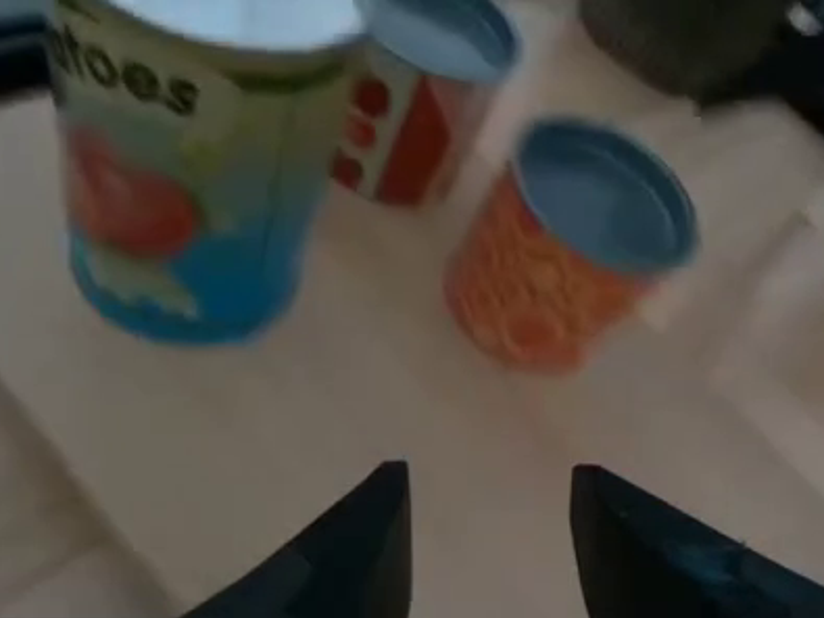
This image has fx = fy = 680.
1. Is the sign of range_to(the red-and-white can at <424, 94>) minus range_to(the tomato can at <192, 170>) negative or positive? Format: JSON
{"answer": "positive"}
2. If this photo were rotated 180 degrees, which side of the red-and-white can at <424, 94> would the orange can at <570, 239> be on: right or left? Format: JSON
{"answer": "left"}
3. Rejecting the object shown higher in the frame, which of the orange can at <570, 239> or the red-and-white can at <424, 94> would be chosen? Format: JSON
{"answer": "the orange can"}
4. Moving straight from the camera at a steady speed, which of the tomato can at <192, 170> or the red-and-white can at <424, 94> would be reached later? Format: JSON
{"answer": "the red-and-white can"}
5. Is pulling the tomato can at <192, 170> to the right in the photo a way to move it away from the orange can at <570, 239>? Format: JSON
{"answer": "no"}
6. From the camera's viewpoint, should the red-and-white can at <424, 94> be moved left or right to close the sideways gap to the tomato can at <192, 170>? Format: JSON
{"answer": "left"}
